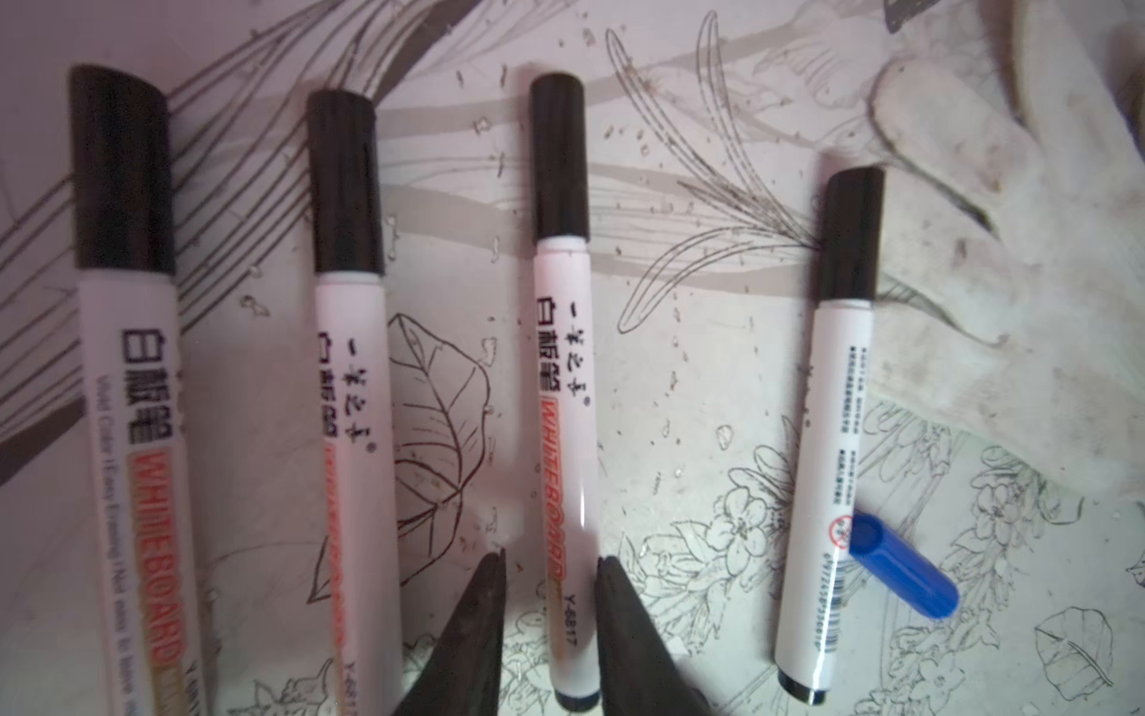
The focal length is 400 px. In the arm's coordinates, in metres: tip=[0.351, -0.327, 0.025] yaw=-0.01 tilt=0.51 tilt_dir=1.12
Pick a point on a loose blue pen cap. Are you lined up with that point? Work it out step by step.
Loose blue pen cap: at (898, 573)
Where the gripper would land: (553, 578)
Error right in the picture ≈ 0.104 m
Error up in the picture ≈ -0.013 m
Picture right, in the arm's axes = (cos(yaw), sin(yaw)) = (cos(-0.01), sin(-0.01)) = (1.000, -0.010)
Picture up, in the arm's axes = (-sin(yaw), cos(yaw)) = (0.010, 1.000)
Move = error right * picture right + error up * picture up = 0.104 * (1.000, -0.010) + (-0.013) * (0.010, 1.000) = (0.104, -0.014) m
New position = tip + move = (0.351, -0.327) + (0.104, -0.014) = (0.455, -0.341) m
Distance to move = sqrt(0.104^2 + (-0.014)^2) = 0.105 m
Lined up (within 0.02 m)? 0.105 >= 0.02, so no
